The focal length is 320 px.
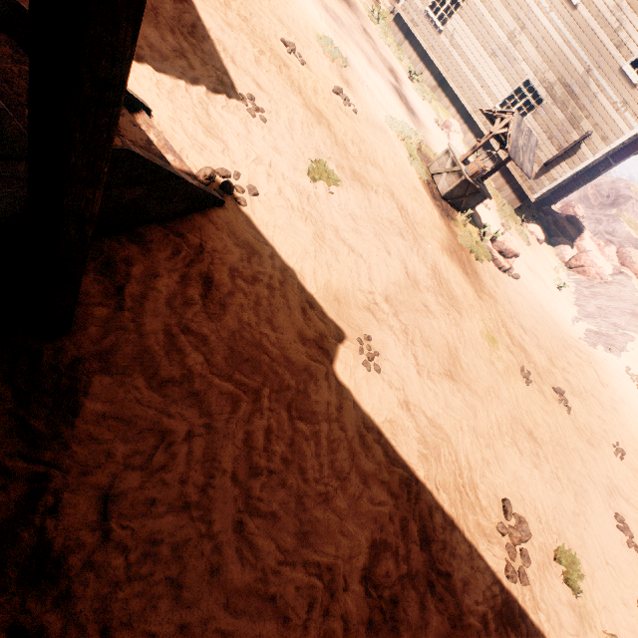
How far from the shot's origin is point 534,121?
14633mm

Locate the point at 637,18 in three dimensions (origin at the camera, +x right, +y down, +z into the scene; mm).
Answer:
(12012, -11336, 12031)

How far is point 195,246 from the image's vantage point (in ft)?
9.43

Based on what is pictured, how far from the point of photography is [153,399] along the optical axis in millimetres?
2115

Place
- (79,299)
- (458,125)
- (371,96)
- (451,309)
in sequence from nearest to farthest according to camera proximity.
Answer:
(79,299) < (451,309) < (371,96) < (458,125)

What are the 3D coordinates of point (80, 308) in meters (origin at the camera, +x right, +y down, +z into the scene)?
(-1.55, -0.07, 2.07)

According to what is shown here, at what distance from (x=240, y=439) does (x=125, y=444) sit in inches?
29.2

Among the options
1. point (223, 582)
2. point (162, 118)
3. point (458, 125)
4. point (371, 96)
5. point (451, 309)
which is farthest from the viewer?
point (458, 125)

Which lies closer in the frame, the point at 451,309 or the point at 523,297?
the point at 451,309

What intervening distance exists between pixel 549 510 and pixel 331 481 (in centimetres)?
443

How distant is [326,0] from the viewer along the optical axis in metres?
11.1

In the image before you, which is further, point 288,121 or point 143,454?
point 288,121

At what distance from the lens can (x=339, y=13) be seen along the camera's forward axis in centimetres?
1158

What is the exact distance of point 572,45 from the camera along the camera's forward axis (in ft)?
43.3

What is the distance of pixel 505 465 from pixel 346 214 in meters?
4.39

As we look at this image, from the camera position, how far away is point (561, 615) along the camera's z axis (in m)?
3.94

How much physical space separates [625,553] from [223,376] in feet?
28.0

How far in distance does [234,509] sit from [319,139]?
18.1ft

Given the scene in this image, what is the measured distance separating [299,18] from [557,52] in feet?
41.2

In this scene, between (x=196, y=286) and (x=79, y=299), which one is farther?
(x=196, y=286)

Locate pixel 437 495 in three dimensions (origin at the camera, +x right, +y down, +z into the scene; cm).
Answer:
(125, 188, 338)

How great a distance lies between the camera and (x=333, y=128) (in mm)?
6113

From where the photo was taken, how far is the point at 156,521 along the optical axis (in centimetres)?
183
